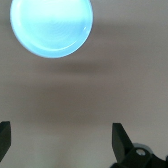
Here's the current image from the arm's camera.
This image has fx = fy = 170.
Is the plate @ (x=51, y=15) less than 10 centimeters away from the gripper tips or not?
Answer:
no
